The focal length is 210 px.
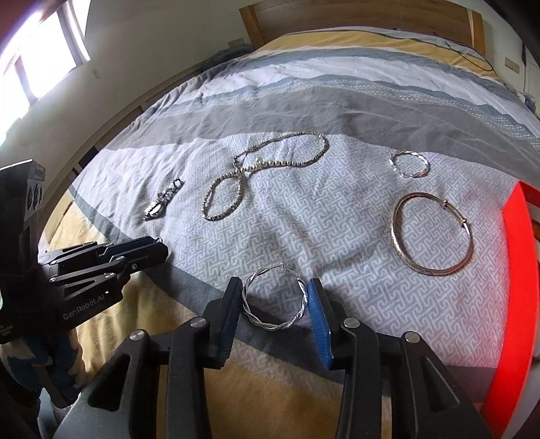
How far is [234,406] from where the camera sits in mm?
84

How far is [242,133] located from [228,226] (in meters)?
0.158

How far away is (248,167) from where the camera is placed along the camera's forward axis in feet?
0.668

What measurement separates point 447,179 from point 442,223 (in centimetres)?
5.1

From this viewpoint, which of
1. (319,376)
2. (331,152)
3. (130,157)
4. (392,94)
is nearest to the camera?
(319,376)

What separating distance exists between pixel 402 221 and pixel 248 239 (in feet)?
0.368

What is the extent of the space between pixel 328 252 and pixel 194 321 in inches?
3.52

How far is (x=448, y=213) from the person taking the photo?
11.9cm

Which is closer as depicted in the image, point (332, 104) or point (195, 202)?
point (195, 202)

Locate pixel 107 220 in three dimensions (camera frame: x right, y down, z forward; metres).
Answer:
(-0.259, -0.016, 0.245)

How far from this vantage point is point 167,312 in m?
0.129

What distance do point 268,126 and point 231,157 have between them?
7.0cm

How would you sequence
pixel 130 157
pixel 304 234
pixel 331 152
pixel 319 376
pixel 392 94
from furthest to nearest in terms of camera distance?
pixel 130 157 → pixel 392 94 → pixel 331 152 → pixel 304 234 → pixel 319 376

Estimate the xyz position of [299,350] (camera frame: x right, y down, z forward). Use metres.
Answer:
(0.013, 0.065, 0.099)

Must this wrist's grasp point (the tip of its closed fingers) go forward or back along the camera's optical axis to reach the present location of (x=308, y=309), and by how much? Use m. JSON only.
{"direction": "back", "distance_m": 0.023}

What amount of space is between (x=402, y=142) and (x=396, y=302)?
161 mm

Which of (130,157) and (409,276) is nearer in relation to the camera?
(409,276)

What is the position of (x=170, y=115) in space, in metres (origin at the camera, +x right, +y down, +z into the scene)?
(-0.308, -0.337, 0.489)

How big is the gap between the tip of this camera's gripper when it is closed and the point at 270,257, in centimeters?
2.0

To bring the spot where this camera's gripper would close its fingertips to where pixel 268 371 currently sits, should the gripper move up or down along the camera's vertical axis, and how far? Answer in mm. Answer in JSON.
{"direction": "down", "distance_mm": 41}

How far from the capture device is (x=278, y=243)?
0.463 feet

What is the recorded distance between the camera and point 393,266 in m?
0.113

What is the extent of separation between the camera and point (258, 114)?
0.281m

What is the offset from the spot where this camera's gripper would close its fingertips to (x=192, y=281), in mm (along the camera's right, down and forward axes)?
(-61, 1, 11)

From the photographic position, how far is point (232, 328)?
8.5 cm

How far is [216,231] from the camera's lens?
6.36 inches

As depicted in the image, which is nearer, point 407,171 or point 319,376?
point 319,376
